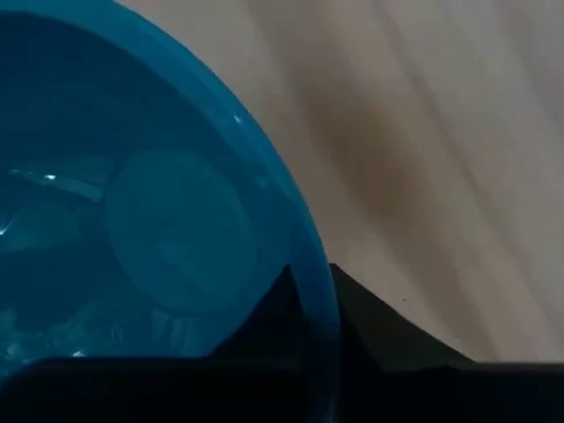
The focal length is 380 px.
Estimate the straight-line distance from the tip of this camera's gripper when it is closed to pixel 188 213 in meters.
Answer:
0.056

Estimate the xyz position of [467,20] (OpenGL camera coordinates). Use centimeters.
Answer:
(7.7, 8.0, -15.9)

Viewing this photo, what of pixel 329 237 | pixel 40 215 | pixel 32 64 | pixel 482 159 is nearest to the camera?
pixel 32 64

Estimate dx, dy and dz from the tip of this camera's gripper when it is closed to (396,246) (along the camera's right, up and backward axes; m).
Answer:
(0.048, 0.002, -0.080)

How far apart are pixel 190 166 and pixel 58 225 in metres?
0.063

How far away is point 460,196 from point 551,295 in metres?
0.060

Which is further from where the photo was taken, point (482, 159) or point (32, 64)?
point (482, 159)

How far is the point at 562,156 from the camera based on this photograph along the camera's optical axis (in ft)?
0.526

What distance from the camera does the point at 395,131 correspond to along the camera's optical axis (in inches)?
6.98

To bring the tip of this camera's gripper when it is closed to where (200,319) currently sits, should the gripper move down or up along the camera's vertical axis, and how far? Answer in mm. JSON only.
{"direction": "down", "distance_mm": 24}

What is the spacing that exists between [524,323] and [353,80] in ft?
0.457

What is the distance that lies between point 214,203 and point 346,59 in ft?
0.314

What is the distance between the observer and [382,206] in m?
0.187

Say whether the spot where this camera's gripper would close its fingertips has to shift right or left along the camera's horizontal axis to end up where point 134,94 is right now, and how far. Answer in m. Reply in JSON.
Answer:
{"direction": "left", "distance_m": 0.053}

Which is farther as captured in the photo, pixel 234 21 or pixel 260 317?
pixel 234 21

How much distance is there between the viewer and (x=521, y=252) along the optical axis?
0.568 ft

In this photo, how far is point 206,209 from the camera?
13.8 cm

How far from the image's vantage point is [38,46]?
0.328 ft

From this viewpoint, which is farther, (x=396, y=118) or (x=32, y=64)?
(x=396, y=118)

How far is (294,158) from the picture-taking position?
0.194m

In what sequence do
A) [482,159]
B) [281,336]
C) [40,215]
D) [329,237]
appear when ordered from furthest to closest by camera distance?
[329,237]
[482,159]
[40,215]
[281,336]

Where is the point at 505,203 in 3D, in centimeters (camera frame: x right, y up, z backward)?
(10.0, 0.3, -17.1)

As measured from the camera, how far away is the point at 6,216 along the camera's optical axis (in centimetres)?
14.5

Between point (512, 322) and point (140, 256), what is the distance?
172mm

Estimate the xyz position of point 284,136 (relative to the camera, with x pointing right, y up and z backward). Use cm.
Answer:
(0.1, 3.8, -19.3)

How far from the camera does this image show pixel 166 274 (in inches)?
5.91

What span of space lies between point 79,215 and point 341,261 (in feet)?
0.410
